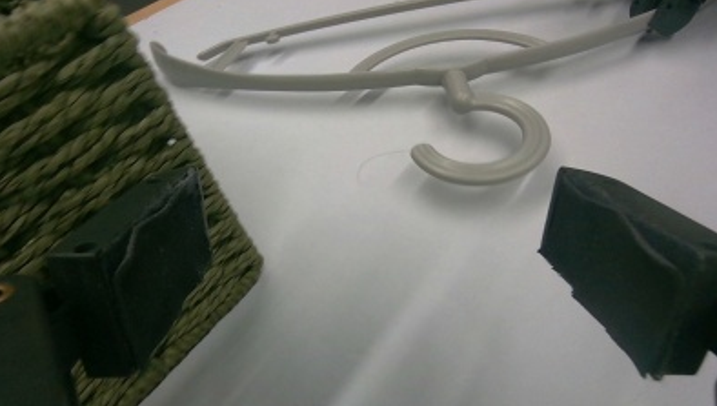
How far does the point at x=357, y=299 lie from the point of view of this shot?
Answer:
It's roughly 6.2 inches from the lens.
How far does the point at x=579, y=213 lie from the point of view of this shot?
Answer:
It's roughly 3.3 inches from the lens.
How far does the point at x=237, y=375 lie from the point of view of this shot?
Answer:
It's roughly 5.6 inches from the lens.
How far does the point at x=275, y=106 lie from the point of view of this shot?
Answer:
It's roughly 10.2 inches from the lens.
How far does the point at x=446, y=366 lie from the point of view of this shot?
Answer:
It's roughly 5.4 inches from the lens.
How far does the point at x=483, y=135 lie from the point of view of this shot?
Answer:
It's roughly 8.5 inches from the lens.
